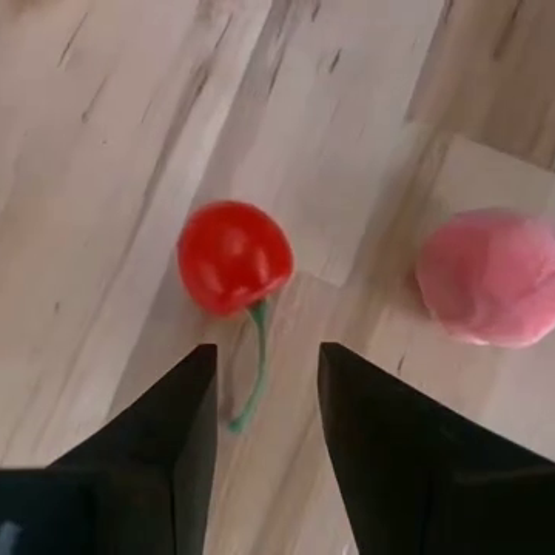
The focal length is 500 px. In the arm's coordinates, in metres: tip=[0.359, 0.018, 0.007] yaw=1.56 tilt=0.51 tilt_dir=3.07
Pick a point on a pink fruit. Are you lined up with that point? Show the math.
Pink fruit: pixel (500, 270)
Spot straight below the gripper: (269, 361)
Error right in the image ≈ 0.045 m
Error up in the image ≈ 0.018 m
Image right, in the arm's axes = (cos(yaw), sin(yaw)) = (cos(1.56), sin(1.56)) = (0.011, 1.000)
Image up, in the arm's axes = (-sin(yaw), cos(yaw)) = (-1.000, 0.011)
Move = error right * image right + error up * image up = 0.045 * (0.011, 1.000) + 0.018 * (-1.000, 0.011) = (-0.018, 0.045) m
New position = tip + move = (0.359, 0.018) + (-0.018, 0.045) = (0.341, 0.063) m
Distance to move = sqrt((-0.018)^2 + 0.045^2) = 0.048 m
Lined up (within 0.02 m)? 0.048 >= 0.02, so no
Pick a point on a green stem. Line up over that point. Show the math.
Green stem: pixel (259, 309)
Spot straight below the gripper: (269, 361)
Error right in the image ≈ -0.002 m
Error up in the image ≈ 0.012 m
Image right, in the arm's axes = (cos(yaw), sin(yaw)) = (cos(1.56), sin(1.56)) = (0.011, 1.000)
Image up, in the arm's axes = (-sin(yaw), cos(yaw)) = (-1.000, 0.011)
Move = error right * image right + error up * image up = -0.002 * (0.011, 1.000) + 0.012 * (-1.000, 0.011) = (-0.012, -0.002) m
New position = tip + move = (0.359, 0.018) + (-0.012, -0.002) = (0.347, 0.016) m
Distance to move = sqrt((-0.012)^2 + (-0.002)^2) = 0.012 m
Already lined up (within 0.02 m)? 0.012 < 0.02, so yes
